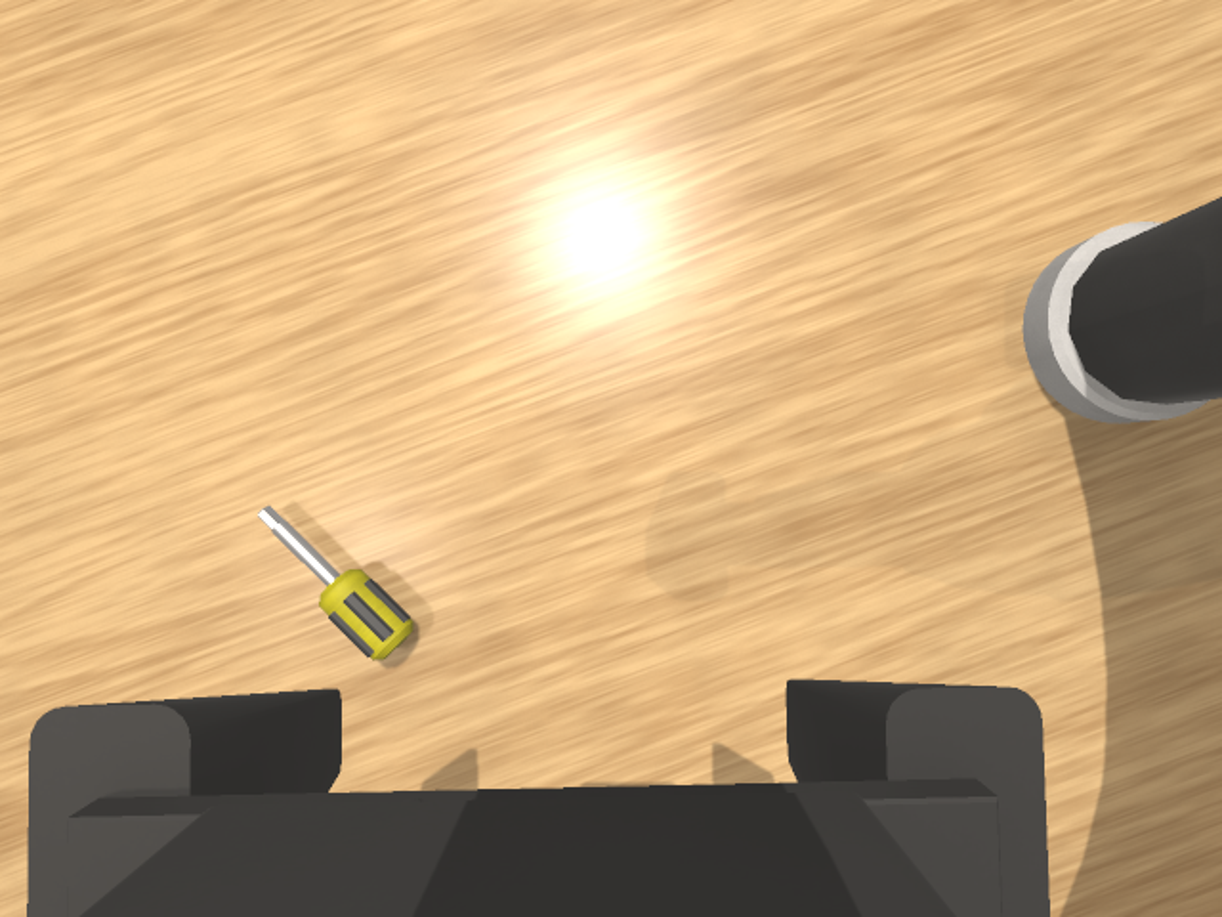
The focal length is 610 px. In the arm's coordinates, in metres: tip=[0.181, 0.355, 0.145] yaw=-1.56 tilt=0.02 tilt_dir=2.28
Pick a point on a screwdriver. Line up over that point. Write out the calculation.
Screwdriver: pixel (348, 597)
Where the gripper would land: (590, 591)
Gap right in the picture ≈ -0.104 m
Gap up in the picture ≈ 0.004 m
Picture right, in the arm's axes = (cos(yaw), sin(yaw)) = (cos(-1.56), sin(-1.56)) = (0.011, -1.000)
Picture up, in the arm's axes = (-sin(yaw), cos(yaw)) = (1.000, 0.011)
Move = gap right × picture right + gap up × picture up = -0.104 × (0.011, -1.000) + 0.004 × (1.000, 0.011) = (0.003, 0.104) m
Target = tip + move = (0.181, 0.355) + (0.003, 0.104) = (0.184, 0.459) m
Distance to move = √(0.003² + 0.104²) = 0.104 m
Lined up already (within 0.02 m)? 0.104 ≥ 0.02, so no
